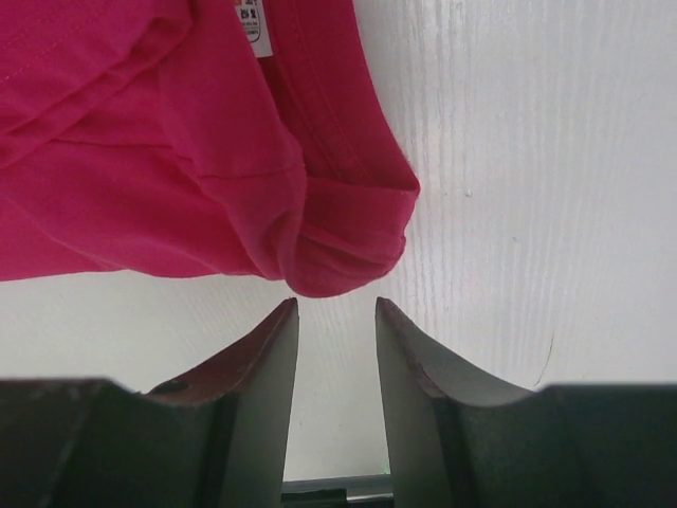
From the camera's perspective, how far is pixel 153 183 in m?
0.159

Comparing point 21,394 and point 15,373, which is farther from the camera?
point 15,373

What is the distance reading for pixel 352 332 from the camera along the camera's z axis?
9.09 inches

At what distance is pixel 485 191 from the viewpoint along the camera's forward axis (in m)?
0.175

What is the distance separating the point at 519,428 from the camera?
41 millimetres

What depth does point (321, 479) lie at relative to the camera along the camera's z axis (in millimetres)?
348

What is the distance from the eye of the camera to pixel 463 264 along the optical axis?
199 millimetres

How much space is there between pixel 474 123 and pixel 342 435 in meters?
0.236

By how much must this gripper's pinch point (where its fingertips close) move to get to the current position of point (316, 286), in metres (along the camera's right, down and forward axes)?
(-0.007, -0.007, 0.010)

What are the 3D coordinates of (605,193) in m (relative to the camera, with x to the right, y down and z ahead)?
(0.113, -0.028, 0.174)

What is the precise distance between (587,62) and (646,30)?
0.061ft

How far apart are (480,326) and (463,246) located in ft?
0.190

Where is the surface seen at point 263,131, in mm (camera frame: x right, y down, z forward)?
(-23, -38, 124)

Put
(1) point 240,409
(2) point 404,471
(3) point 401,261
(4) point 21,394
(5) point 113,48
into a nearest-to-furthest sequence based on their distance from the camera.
(4) point 21,394, (1) point 240,409, (2) point 404,471, (5) point 113,48, (3) point 401,261

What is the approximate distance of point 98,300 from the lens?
0.218 meters

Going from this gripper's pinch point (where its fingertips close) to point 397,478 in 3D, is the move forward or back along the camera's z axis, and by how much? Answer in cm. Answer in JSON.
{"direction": "back", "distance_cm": 4.7}

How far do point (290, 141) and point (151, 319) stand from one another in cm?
14.9

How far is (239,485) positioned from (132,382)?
23.1cm

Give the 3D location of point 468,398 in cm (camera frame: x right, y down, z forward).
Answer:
(2.1, 2.2, 6.6)

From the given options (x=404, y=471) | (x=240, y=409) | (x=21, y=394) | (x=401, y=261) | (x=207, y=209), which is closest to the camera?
(x=21, y=394)

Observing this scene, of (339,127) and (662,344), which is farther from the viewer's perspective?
(662,344)

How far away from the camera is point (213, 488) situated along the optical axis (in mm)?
61

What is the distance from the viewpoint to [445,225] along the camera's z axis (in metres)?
0.187

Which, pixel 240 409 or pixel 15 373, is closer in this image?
pixel 240 409

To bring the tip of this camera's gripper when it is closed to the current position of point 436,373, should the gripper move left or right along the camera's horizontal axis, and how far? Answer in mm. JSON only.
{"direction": "right", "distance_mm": 21}

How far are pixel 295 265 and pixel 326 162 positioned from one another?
0.135 ft

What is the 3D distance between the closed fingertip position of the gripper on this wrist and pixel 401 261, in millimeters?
61
